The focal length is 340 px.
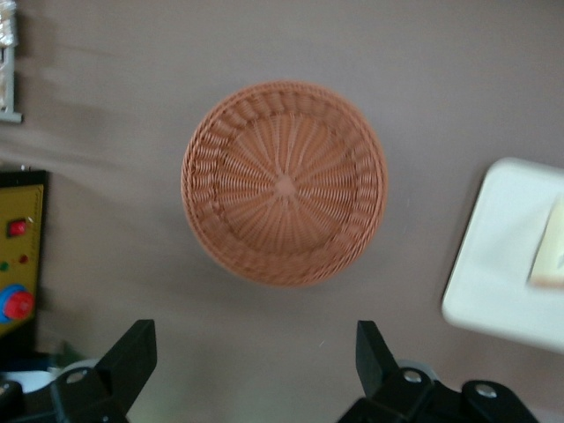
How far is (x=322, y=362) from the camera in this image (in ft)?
1.92

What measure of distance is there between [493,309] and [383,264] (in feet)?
0.64

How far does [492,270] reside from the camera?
542mm

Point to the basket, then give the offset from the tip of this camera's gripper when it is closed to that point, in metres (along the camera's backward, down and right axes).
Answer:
[284, 184], offset (-0.361, -0.101, 0.012)

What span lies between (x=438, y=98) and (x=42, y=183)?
0.62 meters

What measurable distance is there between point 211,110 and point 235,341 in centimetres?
38.0

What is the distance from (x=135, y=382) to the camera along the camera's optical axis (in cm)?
12.9

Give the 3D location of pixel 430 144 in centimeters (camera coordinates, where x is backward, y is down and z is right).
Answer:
(-51.7, -10.9, 22.2)

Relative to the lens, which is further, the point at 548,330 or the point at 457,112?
the point at 548,330

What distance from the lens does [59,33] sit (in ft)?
1.69

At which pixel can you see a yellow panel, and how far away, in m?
(18, 256), 0.513 m

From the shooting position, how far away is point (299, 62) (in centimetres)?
50.6

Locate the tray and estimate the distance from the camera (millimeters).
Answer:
[502,256], 537 millimeters

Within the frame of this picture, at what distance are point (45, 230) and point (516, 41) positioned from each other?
2.579 ft

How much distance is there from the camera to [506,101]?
50.2 centimetres

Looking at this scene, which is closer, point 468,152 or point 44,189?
point 468,152

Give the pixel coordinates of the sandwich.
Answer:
(551, 256)

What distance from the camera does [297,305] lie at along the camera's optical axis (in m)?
0.57

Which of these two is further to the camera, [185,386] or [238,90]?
[185,386]

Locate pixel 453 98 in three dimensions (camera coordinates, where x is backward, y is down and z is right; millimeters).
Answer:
(-505, -175, 251)

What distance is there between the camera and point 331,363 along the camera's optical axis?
23.07 inches
